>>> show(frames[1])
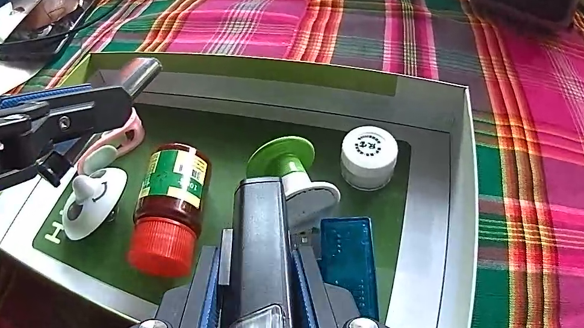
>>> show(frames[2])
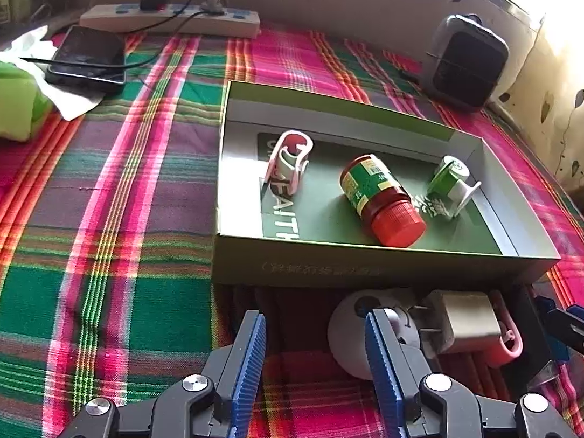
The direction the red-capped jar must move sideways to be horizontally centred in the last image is left.
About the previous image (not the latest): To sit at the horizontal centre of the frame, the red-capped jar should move right.
